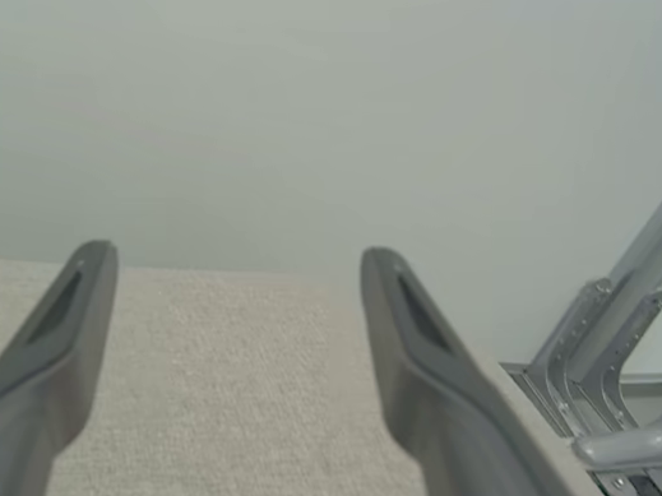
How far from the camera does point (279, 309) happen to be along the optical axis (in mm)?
363

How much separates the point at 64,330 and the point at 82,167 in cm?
52.8

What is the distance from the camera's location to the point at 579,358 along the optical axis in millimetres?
923

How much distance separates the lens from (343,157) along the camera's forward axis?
2.109ft

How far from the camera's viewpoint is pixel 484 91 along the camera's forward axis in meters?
0.65

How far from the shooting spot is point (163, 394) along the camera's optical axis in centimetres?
26.9

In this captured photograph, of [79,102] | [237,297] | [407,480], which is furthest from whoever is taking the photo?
[79,102]

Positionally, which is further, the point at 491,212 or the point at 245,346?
the point at 491,212

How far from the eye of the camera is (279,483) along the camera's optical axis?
0.25m

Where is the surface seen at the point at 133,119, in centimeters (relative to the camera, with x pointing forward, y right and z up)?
(55.3, -18.1, 11.9)

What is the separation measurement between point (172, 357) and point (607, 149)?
0.61 metres

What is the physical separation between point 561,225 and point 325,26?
396 mm

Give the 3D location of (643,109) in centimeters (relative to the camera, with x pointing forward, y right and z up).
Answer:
(72.2, 33.7, 15.2)

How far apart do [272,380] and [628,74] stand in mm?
568

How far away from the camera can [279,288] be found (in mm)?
387

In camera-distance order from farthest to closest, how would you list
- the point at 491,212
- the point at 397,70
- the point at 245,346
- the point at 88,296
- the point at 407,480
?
the point at 491,212 > the point at 397,70 > the point at 245,346 > the point at 407,480 > the point at 88,296

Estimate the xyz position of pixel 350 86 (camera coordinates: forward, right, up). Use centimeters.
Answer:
(60.1, 1.7, 15.5)

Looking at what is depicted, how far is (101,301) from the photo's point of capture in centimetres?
9.1

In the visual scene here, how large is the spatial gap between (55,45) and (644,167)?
66.0 centimetres

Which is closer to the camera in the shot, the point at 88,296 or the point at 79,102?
the point at 88,296

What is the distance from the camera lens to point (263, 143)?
1.991 feet

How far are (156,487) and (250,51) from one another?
41.9 centimetres

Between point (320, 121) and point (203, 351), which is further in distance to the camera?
point (320, 121)
